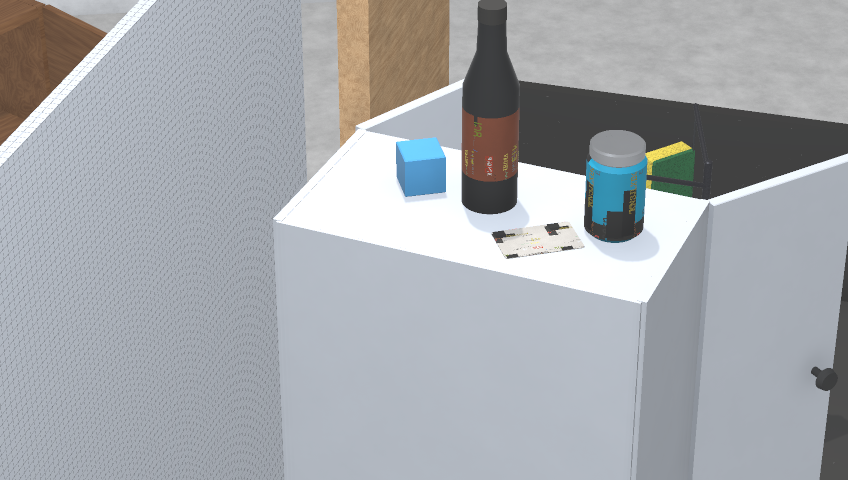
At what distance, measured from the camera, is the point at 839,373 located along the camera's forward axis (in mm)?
2983

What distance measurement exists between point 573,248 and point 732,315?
26.7 cm

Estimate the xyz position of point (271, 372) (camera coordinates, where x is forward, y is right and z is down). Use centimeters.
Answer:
(329.6, -23.4, 20.4)

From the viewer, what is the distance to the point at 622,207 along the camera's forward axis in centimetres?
219.5

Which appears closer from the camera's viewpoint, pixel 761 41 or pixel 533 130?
pixel 533 130

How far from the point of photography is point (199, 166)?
285.7 cm

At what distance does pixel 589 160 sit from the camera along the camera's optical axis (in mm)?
2195

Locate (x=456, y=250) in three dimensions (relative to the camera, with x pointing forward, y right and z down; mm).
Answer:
(2212, 34, 11)

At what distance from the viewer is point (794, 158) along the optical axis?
3.04m

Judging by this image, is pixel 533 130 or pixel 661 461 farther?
pixel 533 130

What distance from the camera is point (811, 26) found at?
5680mm

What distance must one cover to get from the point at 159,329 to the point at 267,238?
413 mm

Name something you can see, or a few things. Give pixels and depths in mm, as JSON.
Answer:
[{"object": "jar", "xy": [615, 186], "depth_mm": 2182}, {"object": "block", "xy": [421, 167], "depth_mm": 2289}]

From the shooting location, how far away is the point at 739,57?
5525mm

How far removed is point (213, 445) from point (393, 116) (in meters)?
0.80

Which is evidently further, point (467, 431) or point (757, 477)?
point (757, 477)

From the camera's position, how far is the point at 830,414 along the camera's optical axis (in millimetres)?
2901

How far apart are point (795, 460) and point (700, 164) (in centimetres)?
64.5
